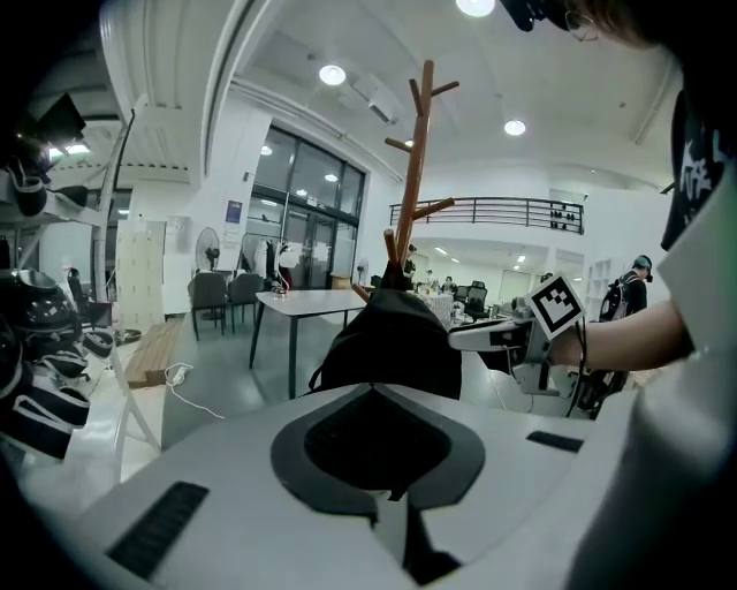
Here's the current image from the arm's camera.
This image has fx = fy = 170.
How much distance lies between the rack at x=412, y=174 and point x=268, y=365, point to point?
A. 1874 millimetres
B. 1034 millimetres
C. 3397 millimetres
A.
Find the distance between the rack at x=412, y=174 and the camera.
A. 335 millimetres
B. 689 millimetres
A.
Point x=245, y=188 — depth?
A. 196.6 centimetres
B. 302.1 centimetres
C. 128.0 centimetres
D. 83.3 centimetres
B.
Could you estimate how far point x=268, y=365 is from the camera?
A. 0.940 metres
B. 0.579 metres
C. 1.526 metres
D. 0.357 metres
C.
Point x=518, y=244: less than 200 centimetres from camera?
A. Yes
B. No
B.
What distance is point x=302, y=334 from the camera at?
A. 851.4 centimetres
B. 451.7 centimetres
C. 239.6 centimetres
C.
